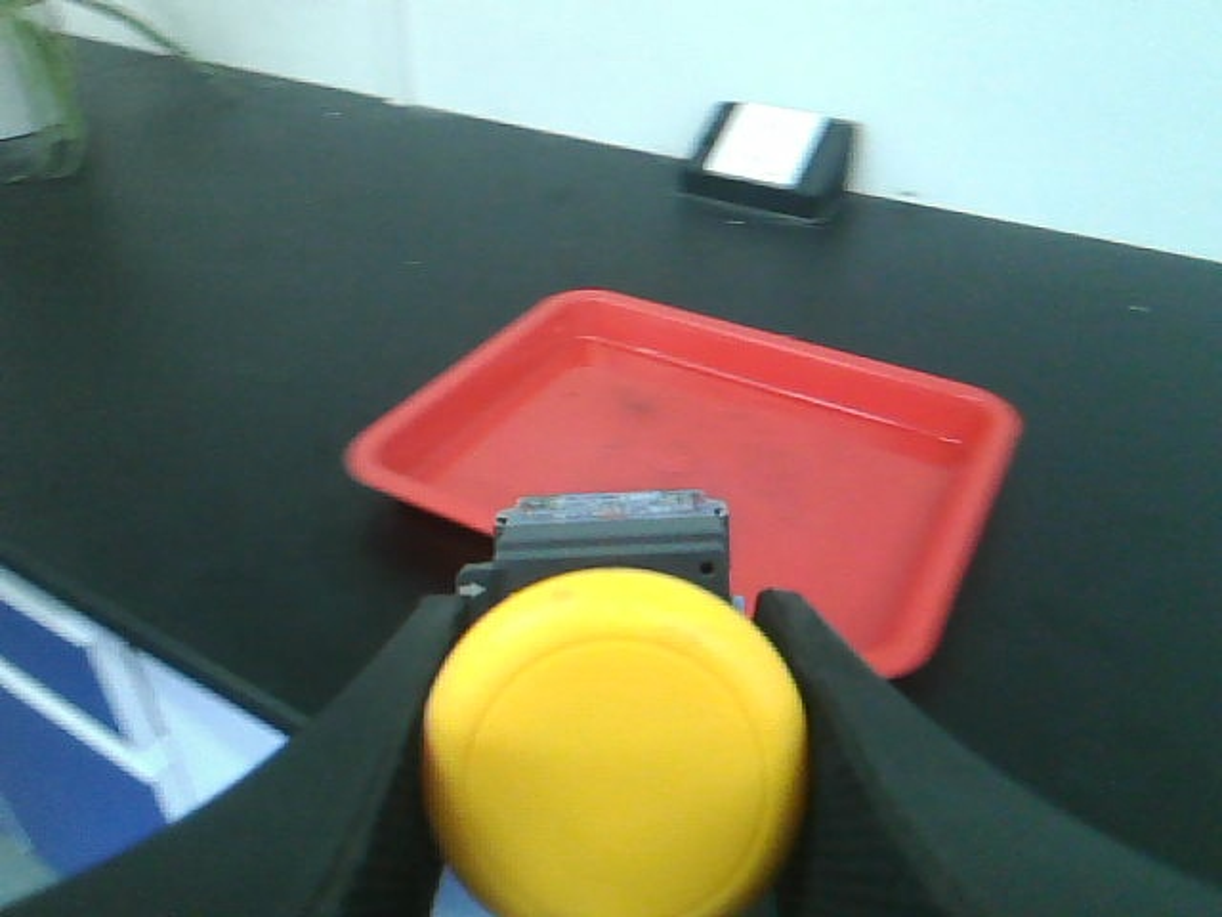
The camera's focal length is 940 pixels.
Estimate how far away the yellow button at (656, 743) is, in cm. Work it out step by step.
Physical span ≈ 3.6 cm
Edges: (426, 743), (806, 743)
Apparent span = 806 - 426 = 380 px
Depth = focal length * physical span / apparent span = 940 * 3.6 / 380 = 8.9 cm
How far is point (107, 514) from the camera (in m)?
0.548
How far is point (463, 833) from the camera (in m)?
0.069
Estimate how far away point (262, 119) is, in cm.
114.9
